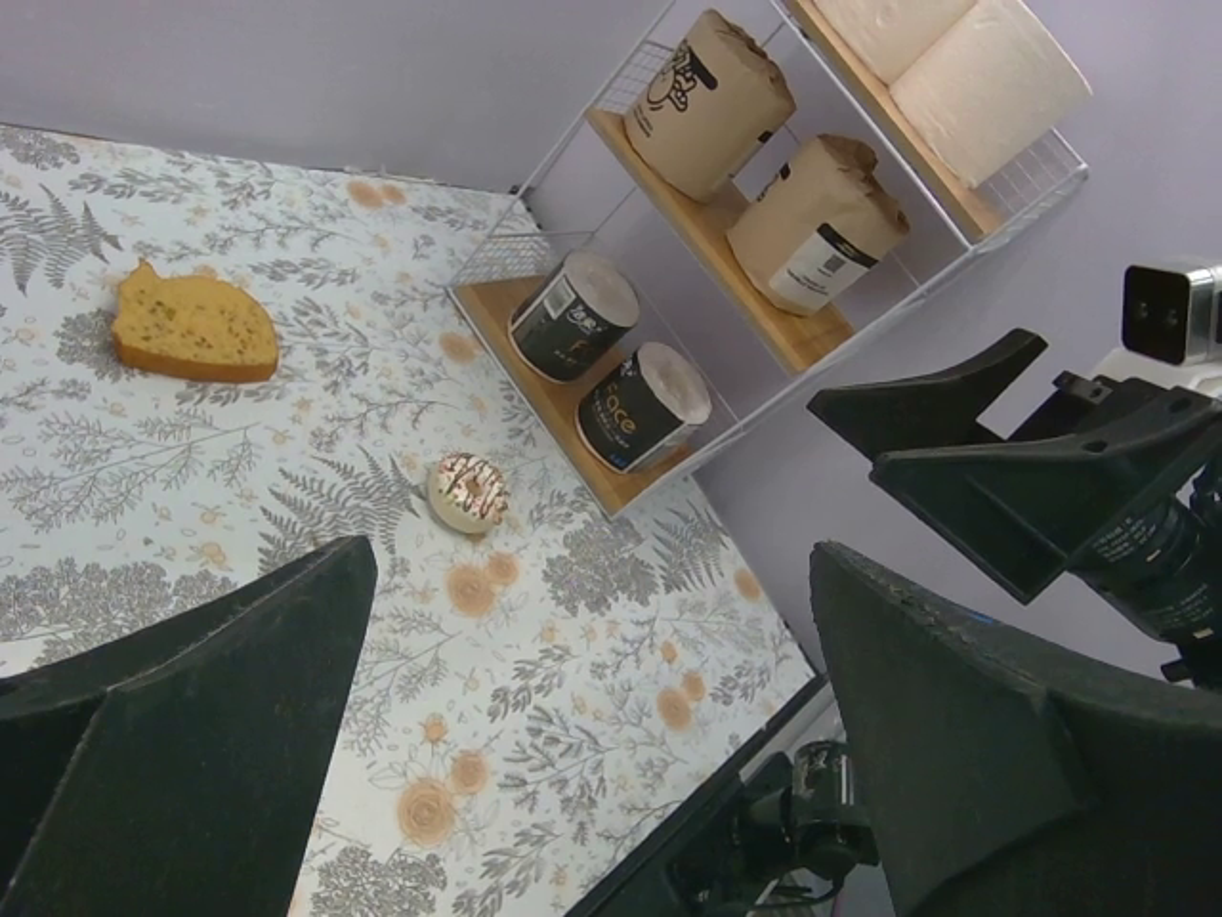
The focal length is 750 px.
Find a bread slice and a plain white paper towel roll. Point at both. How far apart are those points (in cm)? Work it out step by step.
Bread slice: at (197, 329), depth ≈ 54.3 cm
Plain white paper towel roll: at (995, 85), depth ≈ 54.7 cm
Offset across the image ≈ 61.4 cm
Depth offset = 54.7 - 54.3 = 0.4 cm
Straight-line distance = √(offset across the image² + depth offset²) = √(61.4² + 0.4²) = 61.4 cm
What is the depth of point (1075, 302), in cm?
66.7
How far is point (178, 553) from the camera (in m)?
0.47
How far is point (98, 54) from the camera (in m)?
0.57
